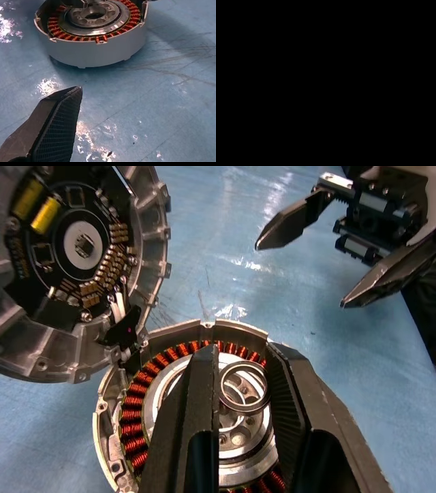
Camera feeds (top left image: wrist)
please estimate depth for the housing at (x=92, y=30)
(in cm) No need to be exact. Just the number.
17
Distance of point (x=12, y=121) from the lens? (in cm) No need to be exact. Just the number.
16
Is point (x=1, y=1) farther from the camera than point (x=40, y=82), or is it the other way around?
point (x=1, y=1)
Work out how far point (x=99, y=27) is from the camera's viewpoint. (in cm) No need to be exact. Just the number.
17
